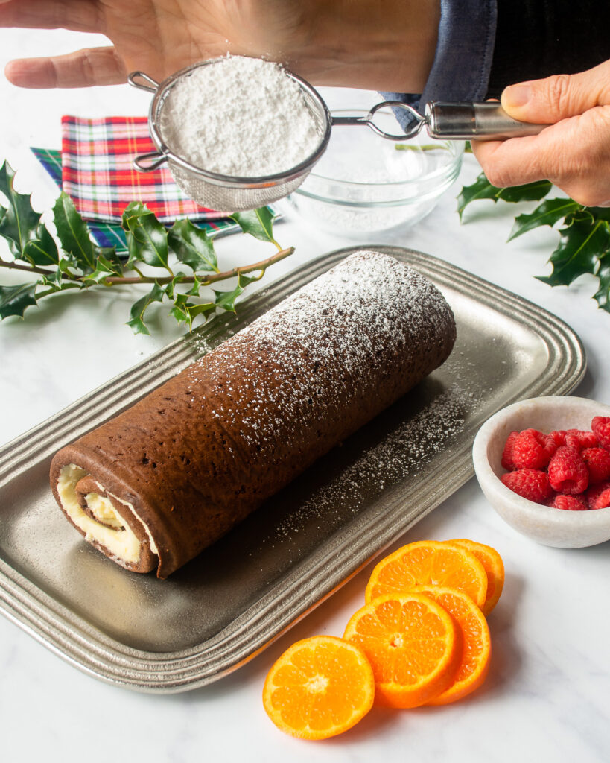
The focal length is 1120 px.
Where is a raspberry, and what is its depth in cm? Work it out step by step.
Pixel: (528, 483)
Edge pixels: (502, 475), (552, 491)
Size in the image = sqrt((552 - 502)**2 + (491 - 475)**2) = 52 px
Actual size ~ 2.5 cm
Depth = focal length * actual size / size in the image = 1120 * 2.5 / 52 = 53.8 cm
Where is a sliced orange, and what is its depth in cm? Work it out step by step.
Pixel: (428, 571)
Edge pixels: (372, 572), (483, 569)
Size in the image = sqrt((483 - 372)**2 + (572 - 569)**2) = 111 px
Actual size ~ 5.1 cm
Depth = focal length * actual size / size in the image = 1120 * 5.1 / 111 = 51.5 cm
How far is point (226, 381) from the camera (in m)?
0.56
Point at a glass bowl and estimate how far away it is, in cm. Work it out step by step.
Pixel: (375, 178)
Edge pixels: (284, 203), (462, 155)
Size in the image = sqrt((462 - 284)**2 + (203 - 155)**2) = 184 px
Actual size ~ 12.2 cm
Depth = focal length * actual size / size in the image = 1120 * 12.2 / 184 = 74.3 cm
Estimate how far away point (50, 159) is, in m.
0.79
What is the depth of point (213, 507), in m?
0.53
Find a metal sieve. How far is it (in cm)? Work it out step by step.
Pixel: (292, 177)
Edge pixels: (133, 162), (545, 125)
Size in the image = sqrt((545 - 133)**2 + (162 - 125)**2) = 414 px
Actual size ~ 21.1 cm
Depth = focal length * actual size / size in the image = 1120 * 21.1 / 414 = 57.1 cm
